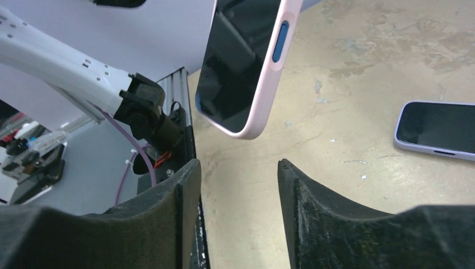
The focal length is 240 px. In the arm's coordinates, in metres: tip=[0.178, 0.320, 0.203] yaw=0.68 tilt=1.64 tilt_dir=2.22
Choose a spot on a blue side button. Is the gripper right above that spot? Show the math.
Blue side button: at (278, 42)
Where the gripper would land: (311, 255)
Offset right in the picture ~ 0.045 m, after correcting for the viewing angle (in raw pixels, the point is left of the landing spot)
Offset up in the picture ~ 0.021 m
Picture right, in the arm's axes = (cos(yaw), sin(yaw)) = (cos(0.68), sin(0.68)) = (0.778, 0.629)
Picture up, in the arm's axes = (-sin(yaw), cos(yaw)) = (-0.629, 0.778)
Move = offset right * picture right + offset up * picture up = 0.045 * (0.778, 0.629) + 0.021 * (-0.629, 0.778) = (0.022, 0.045) m
Target = tip + move = (0.178, 0.320) + (0.022, 0.045) = (0.200, 0.365) m
Distance to move = sqrt(0.022**2 + 0.045**2) = 0.050 m
Lined up (within 0.02 m)? 0.050 >= 0.02, so no
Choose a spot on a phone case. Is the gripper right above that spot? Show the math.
Phone case: at (273, 78)
Where the gripper would land: (311, 255)
Offset right in the picture ~ 0.037 m, after correcting for the viewing angle (in raw pixels, the point is left of the landing spot)
Offset up in the picture ~ 0.012 m
Picture right, in the arm's axes = (cos(yaw), sin(yaw)) = (cos(0.68), sin(0.68)) = (0.778, 0.629)
Picture up, in the arm's axes = (-sin(yaw), cos(yaw)) = (-0.629, 0.778)
Move = offset right * picture right + offset up * picture up = 0.037 * (0.778, 0.629) + 0.012 * (-0.629, 0.778) = (0.021, 0.033) m
Target = tip + move = (0.178, 0.320) + (0.021, 0.033) = (0.199, 0.353) m
Distance to move = sqrt(0.021**2 + 0.033**2) = 0.039 m
Lined up (within 0.02 m)? 0.039 >= 0.02, so no
